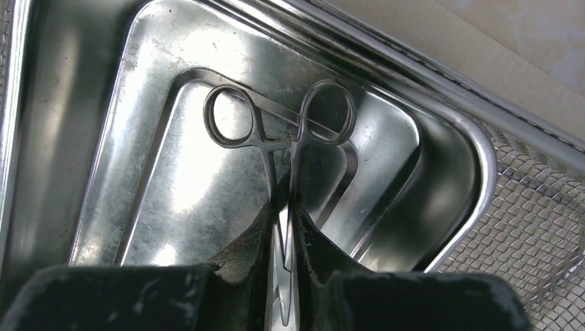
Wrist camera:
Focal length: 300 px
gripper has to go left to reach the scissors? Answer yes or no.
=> yes
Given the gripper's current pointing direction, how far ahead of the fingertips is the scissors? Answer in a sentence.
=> The forward offset of the scissors from the gripper's fingertips along the gripper's pointing direction is 1.0 inches.
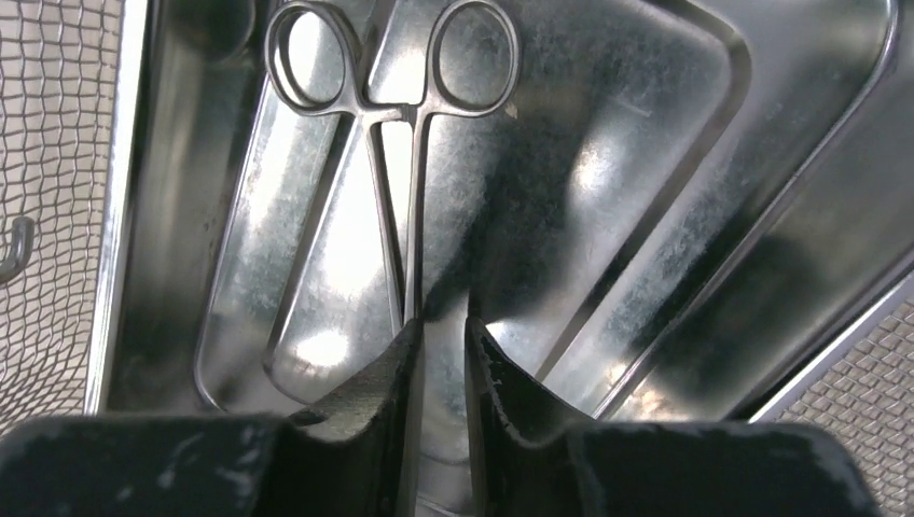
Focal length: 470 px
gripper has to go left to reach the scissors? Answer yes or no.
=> yes
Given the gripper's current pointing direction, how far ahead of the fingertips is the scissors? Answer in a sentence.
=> The forward offset of the scissors from the gripper's fingertips along the gripper's pointing direction is 1.5 inches.
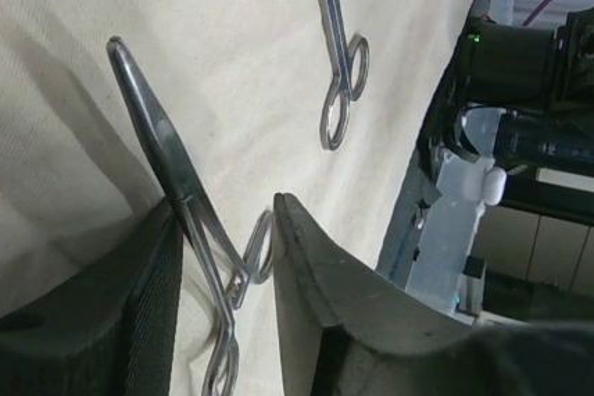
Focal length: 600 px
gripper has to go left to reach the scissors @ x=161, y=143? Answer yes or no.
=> yes
